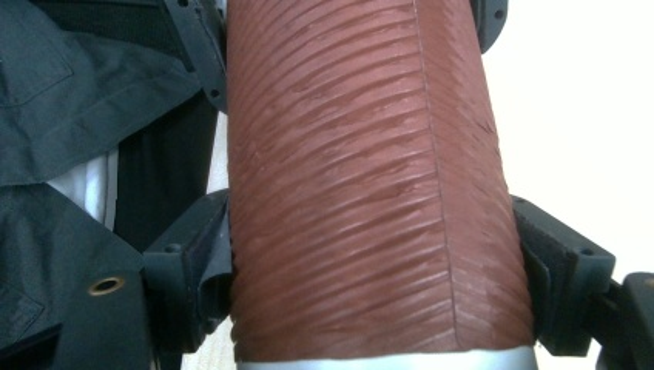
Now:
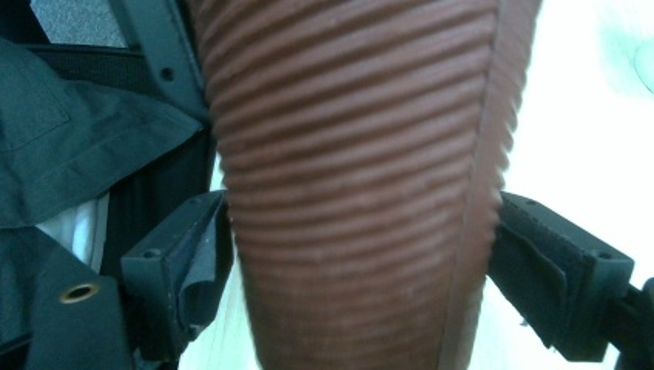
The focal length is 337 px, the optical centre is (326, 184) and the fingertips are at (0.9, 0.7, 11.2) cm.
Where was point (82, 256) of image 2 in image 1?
[95, 214]
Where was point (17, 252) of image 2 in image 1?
[31, 208]
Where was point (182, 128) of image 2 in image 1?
[189, 83]
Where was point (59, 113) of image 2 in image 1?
[61, 66]
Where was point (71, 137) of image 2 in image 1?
[76, 92]
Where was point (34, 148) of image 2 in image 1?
[39, 103]
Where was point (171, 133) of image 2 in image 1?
[178, 88]
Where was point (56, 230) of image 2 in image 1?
[68, 187]
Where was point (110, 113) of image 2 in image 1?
[114, 66]
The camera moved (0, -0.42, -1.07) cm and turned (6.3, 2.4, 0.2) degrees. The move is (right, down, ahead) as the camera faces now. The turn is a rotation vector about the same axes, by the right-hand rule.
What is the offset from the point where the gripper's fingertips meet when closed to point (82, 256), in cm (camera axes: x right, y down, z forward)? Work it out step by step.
Match in image 1: (95, 214)
Lens distortion: small
With the camera's turn undone = (95, 214) rotated by (-6.3, -2.4, -0.2) degrees = (70, 254)
Shift in x = 70 - 82 = -12 px
Pixels from centre = 70 - 326 = -256 px
Depth = (focal length * move right - pixels from centre * move ahead) / shift = (337 * 0 - (-256) * (-1.07)) / (-12) = (0 - 273.92) / (-12) = -273.92 / (-12) = 22.8 cm
Right of the camera ≈ -16.7 cm
Down from the camera ≈ 4.9 cm
Offset = (right, down, depth) - fingertips = (-16.7, 4.9, 22.8) - (0.9, 0.7, 11.2) = (-17.6, 4.2, 11.6) cm
Between the fingers? no
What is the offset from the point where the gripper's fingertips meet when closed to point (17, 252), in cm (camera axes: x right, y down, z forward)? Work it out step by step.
Match in image 1: (31, 208)
Lens distortion: small
With the camera's turn undone = (31, 208) rotated by (-6.3, -2.4, -0.2) degrees = (1, 249)
Shift in x = 1 - 17 = -16 px
Pixels from centre = 1 - 326 = -325 px
Depth = (focal length * move right - pixels from centre * move ahead) / shift = (337 * 0 - (-325) * (-1.07)) / (-16) = (0 - 347.75) / (-16) = -347.75 / (-16) = 21.7 cm
Right of the camera ≈ -20.1 cm
Down from the camera ≈ 4.4 cm
Offset = (right, down, depth) - fingertips = (-20.1, 4.4, 21.7) - (0.9, 0.7, 11.2) = (-21.0, 3.7, 10.5) cm
Between the fingers? no
